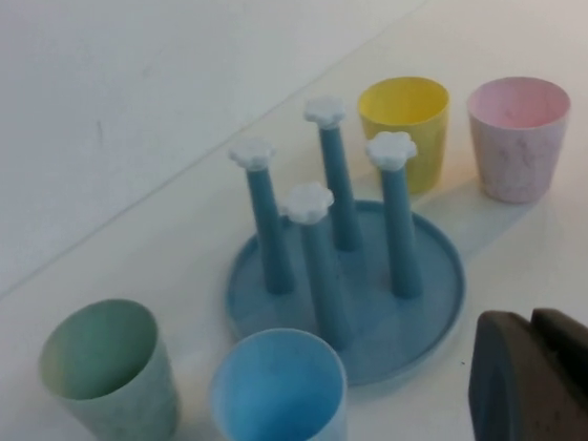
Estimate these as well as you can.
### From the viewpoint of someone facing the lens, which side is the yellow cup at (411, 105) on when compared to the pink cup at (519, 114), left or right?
right

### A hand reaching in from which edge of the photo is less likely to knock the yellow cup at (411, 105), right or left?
left

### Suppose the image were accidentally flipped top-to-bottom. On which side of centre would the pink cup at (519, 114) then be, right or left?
right

